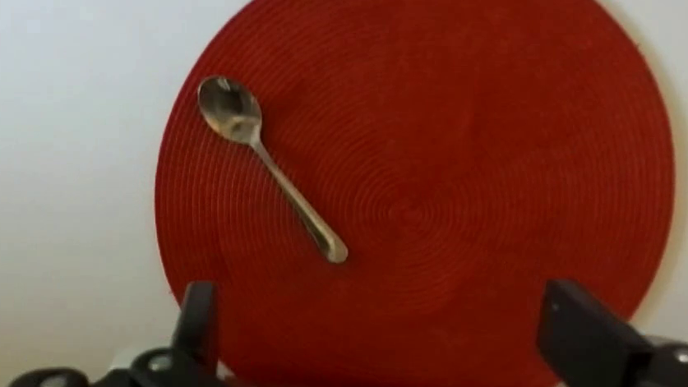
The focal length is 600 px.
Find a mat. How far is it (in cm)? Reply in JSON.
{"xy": [416, 175], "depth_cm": 43.4}
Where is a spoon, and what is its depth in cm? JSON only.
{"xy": [277, 175], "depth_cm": 43.6}
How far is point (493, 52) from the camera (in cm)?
41.0
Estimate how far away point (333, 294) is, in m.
0.461
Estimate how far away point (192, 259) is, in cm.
46.1
